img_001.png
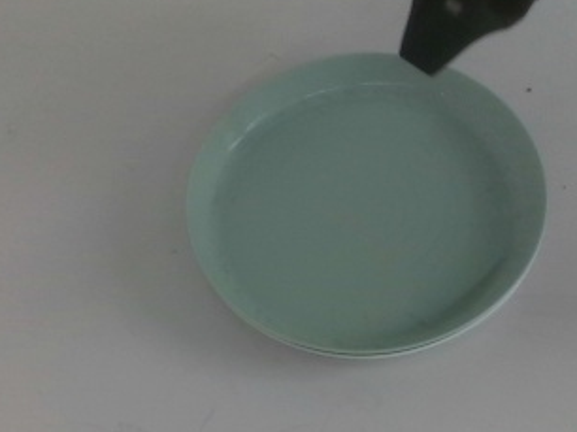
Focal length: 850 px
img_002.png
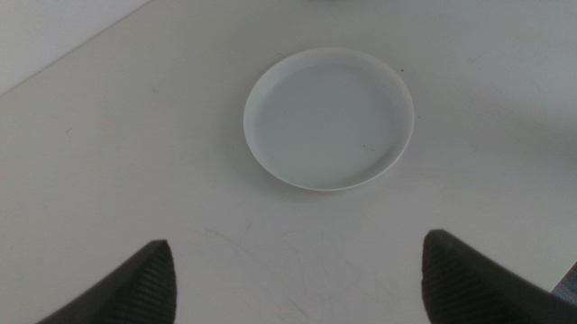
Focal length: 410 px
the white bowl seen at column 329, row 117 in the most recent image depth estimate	47.7 centimetres
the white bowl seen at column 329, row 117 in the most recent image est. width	19.1 centimetres
